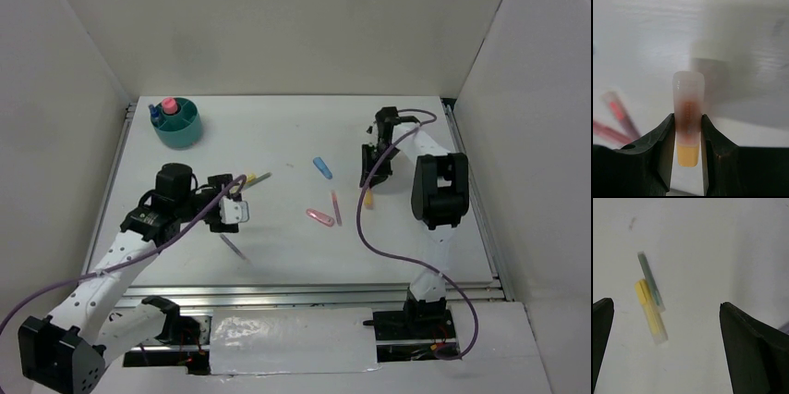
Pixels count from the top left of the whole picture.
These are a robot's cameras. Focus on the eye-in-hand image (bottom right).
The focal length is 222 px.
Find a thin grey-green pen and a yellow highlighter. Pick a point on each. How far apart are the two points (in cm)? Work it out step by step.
Thin grey-green pen: pixel (650, 279), depth ~ 39.3 cm
Yellow highlighter: pixel (651, 319), depth ~ 37.8 cm
Difference across the image ~ 6.7 cm
Depth difference = 39.3 - 37.8 = 1.5 cm
Total distance = sqrt(difference across the image**2 + depth difference**2) = sqrt(6.7**2 + 1.5**2) = 6.9 cm
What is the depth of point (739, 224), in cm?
31.4
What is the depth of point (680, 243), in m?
0.367
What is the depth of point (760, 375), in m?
0.080
